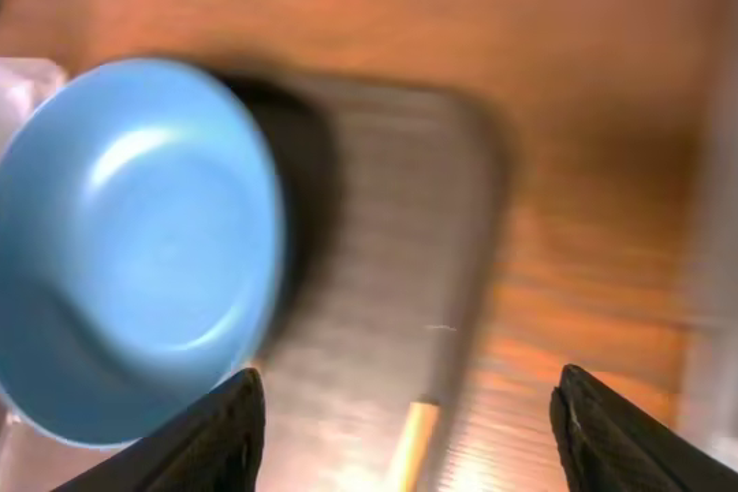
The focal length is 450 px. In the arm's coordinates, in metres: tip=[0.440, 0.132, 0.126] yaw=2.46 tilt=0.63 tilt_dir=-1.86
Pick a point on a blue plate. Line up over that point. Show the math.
Blue plate: at (127, 253)
Going straight down, the gripper lands at: (473, 352)
Error right in the picture ≈ -0.217 m
Error up in the picture ≈ 0.055 m
Picture right, in the arm's axes = (cos(yaw), sin(yaw)) = (cos(2.46), sin(2.46)) = (-0.777, 0.630)
Picture up, in the arm's axes = (-sin(yaw), cos(yaw)) = (-0.630, -0.777)
Move = error right × picture right + error up × picture up = -0.217 × (-0.777, 0.630) + 0.055 × (-0.630, -0.777) = (0.134, -0.179) m
Goal = tip + move = (0.440, 0.132) + (0.134, -0.179) = (0.574, -0.047) m
Distance to move = √(0.134² + (-0.179)²) = 0.224 m
Lined up already (within 0.02 m)? 0.224 ≥ 0.02, so no
